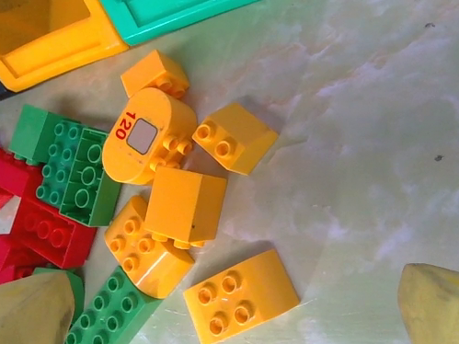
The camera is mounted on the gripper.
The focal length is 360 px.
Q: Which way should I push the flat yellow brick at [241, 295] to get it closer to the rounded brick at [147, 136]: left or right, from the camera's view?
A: Left
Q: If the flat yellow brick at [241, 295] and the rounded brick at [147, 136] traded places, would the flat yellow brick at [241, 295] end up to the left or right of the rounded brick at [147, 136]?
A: Left
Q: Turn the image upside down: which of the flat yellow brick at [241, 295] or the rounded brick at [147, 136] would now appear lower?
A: The rounded brick
